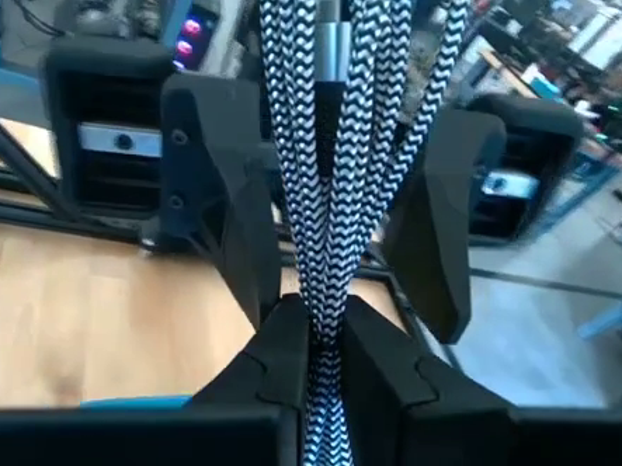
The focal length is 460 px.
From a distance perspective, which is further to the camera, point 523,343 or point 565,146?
point 523,343

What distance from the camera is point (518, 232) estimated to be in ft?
0.530

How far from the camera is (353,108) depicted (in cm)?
9.3

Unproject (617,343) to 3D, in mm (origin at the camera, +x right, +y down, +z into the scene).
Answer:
(2112, 765, 3277)

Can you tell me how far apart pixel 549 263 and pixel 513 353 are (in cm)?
140.2

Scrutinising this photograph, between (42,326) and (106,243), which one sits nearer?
(42,326)

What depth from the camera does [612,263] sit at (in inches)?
165.53

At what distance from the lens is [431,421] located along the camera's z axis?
0.056 metres

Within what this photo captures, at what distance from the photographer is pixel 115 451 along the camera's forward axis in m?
0.032

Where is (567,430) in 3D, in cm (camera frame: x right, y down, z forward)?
(2.0, 1.5, 3.6)

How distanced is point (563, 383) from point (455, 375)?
9.739 feet

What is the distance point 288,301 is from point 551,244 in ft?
14.083

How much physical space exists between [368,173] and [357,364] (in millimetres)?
40

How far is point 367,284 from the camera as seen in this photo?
30.15 inches

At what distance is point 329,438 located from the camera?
102 mm

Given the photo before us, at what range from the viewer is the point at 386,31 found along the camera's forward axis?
0.301 feet

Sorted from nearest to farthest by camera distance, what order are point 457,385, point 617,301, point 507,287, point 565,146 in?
point 457,385 → point 565,146 → point 507,287 → point 617,301

